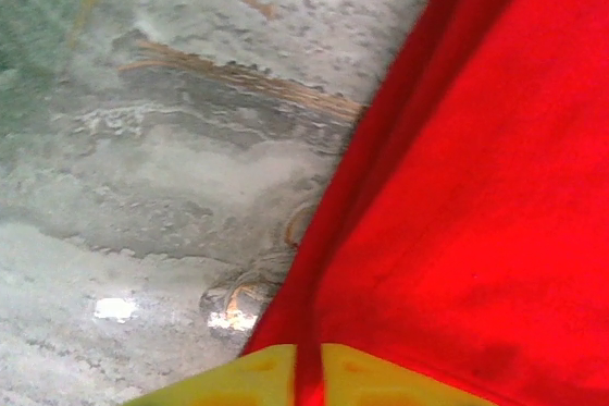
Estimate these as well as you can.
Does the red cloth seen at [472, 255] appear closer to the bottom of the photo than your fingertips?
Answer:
no
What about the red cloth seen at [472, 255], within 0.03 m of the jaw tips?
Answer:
no
